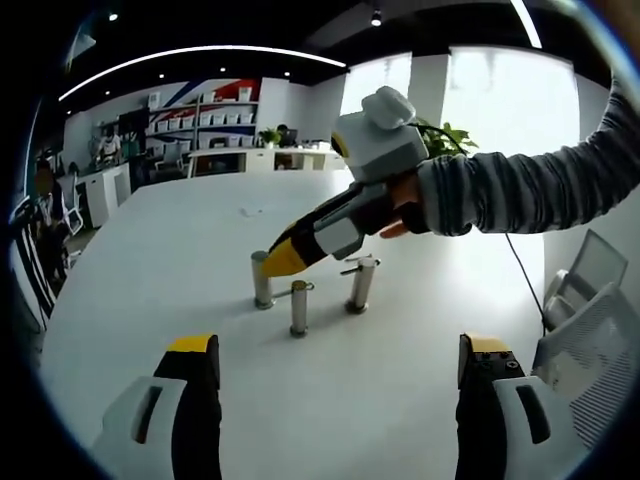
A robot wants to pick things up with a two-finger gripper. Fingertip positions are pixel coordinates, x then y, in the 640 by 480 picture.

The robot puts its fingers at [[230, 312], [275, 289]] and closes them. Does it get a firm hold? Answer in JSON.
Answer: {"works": false, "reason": "misses"}

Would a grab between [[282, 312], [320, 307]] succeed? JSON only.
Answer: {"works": true}

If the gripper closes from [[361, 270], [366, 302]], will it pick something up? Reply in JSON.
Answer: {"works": true}

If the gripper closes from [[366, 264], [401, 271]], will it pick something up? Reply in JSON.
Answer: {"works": false, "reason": "misses"}

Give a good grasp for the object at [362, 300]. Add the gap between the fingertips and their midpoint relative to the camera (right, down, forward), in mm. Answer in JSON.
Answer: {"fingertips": [[333, 278], [390, 289]], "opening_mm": 66, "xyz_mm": [33, 45, 236]}

